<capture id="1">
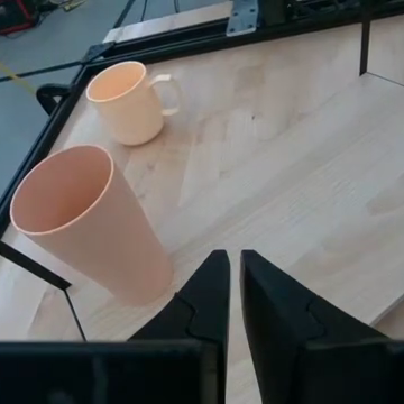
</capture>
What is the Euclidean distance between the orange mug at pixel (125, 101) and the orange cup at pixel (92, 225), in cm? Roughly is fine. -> Looks like 28 cm.
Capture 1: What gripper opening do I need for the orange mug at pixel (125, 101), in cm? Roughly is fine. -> I'd say 11 cm.
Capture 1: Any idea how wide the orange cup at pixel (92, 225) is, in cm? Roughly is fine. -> 7 cm or so.
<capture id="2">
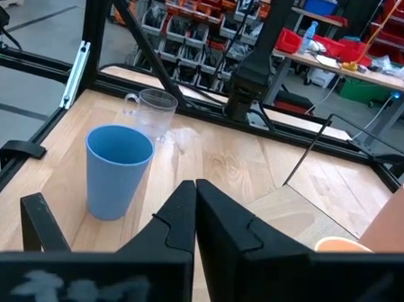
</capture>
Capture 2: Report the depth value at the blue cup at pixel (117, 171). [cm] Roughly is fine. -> Roughly 32 cm from the viewpoint.
